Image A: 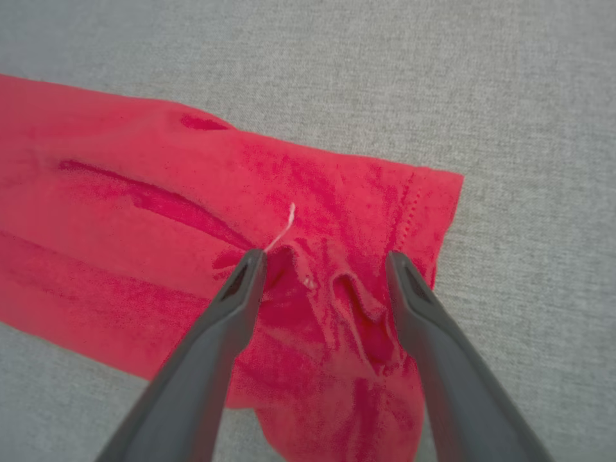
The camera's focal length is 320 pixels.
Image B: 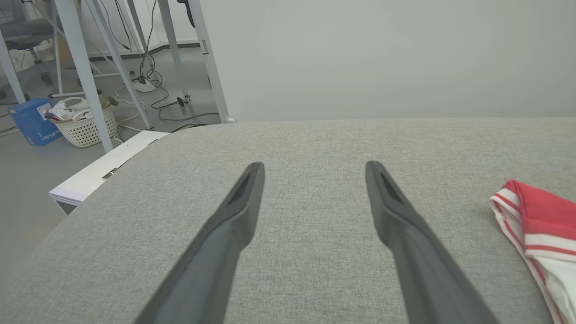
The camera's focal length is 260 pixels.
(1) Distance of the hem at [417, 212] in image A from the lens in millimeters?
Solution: 116
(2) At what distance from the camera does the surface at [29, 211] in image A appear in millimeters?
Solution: 165
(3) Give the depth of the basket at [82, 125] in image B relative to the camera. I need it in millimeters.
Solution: 1208
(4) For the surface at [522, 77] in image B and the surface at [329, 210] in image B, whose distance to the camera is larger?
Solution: surface at [522, 77] in image B
